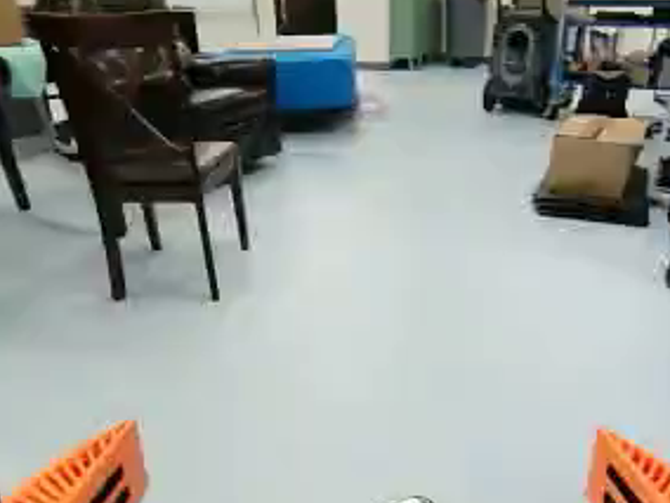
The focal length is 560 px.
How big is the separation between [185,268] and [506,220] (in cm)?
145.5

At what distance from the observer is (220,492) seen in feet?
3.909

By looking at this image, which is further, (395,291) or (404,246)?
(404,246)

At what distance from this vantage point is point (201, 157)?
200.8cm

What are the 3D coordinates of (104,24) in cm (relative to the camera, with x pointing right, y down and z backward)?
(-62.3, -61.1, -165.9)

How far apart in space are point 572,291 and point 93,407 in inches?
62.95

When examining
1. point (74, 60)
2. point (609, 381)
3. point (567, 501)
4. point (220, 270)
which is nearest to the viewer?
point (567, 501)

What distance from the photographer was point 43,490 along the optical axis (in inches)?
5.58

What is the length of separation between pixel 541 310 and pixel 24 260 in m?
2.026

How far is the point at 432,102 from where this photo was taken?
534.7cm

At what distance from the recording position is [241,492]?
1.189 meters

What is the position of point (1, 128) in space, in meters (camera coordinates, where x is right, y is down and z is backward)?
(-1.560, -0.563, -2.831)

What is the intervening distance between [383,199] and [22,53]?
1633 mm

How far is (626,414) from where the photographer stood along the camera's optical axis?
4.492 feet

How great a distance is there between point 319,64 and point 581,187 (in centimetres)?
213.5

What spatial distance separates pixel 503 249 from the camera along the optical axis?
91.87 inches

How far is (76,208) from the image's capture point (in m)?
2.951

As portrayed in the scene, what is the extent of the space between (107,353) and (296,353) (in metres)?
0.567

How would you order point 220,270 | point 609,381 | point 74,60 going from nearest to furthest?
point 609,381 → point 74,60 → point 220,270

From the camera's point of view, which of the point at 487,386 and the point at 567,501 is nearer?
the point at 567,501

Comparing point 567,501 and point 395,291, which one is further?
point 395,291

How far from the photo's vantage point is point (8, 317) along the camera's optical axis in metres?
1.953

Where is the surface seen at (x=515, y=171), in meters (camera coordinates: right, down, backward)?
(1.087, -0.471, -3.367)
